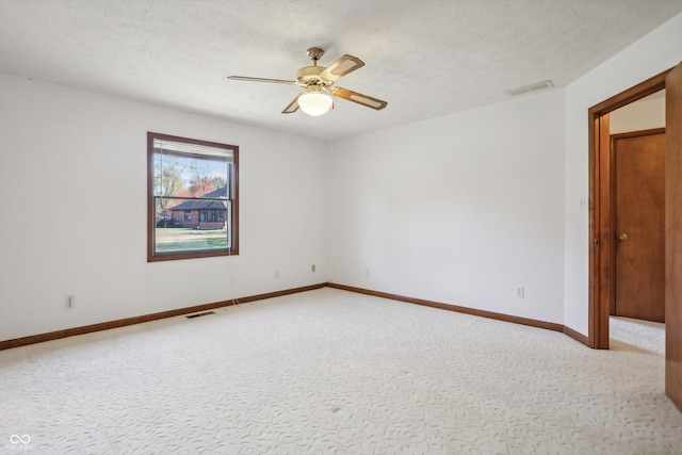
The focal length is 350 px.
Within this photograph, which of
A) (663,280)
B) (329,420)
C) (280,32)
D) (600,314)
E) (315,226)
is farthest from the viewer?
(315,226)

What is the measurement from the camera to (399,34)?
2.49 meters

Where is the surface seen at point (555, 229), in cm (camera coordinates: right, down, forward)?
(226, 2, 364)

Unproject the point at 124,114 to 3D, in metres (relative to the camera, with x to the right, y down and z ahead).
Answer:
(-2.40, -1.25, 3.83)

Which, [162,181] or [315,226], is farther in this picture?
[315,226]

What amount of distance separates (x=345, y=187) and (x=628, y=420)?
4.46m

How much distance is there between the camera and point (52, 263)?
3.40 metres

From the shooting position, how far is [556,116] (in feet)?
11.8

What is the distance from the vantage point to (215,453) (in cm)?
175

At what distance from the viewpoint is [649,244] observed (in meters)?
4.07

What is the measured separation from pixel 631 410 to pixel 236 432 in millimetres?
2376

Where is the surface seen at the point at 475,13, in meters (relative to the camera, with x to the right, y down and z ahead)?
(0.87, -1.39, 2.24)

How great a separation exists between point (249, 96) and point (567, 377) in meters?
3.84

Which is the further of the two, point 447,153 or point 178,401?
point 447,153

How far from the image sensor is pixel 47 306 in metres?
3.38

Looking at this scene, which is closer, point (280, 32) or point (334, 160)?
point (280, 32)

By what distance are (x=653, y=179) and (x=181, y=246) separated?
19.0ft

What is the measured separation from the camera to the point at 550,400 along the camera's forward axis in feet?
7.38

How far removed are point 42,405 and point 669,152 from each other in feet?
14.2

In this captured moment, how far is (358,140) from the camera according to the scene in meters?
5.55

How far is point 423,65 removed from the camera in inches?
118

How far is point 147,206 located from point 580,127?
466 centimetres

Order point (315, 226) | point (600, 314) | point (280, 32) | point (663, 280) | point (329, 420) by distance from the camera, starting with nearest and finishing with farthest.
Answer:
point (329, 420), point (280, 32), point (600, 314), point (663, 280), point (315, 226)
